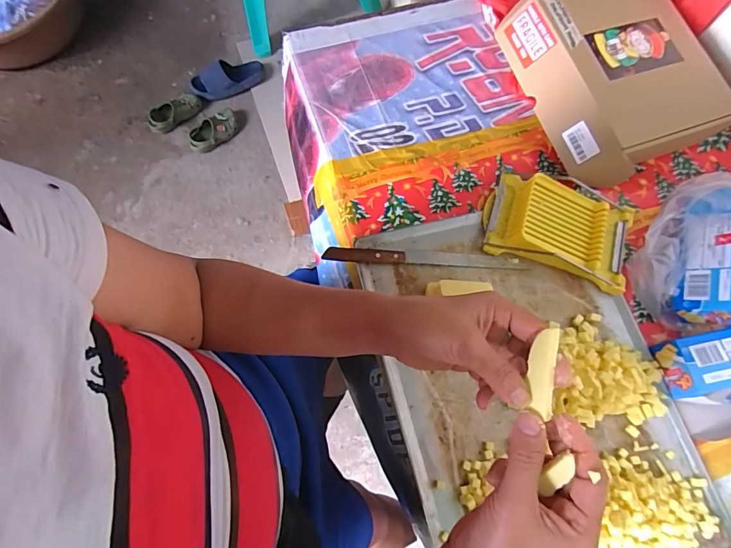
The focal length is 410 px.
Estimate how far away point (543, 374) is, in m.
0.286
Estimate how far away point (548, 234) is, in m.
0.521
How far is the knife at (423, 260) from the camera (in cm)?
53.4
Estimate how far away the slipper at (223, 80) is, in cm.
149.7
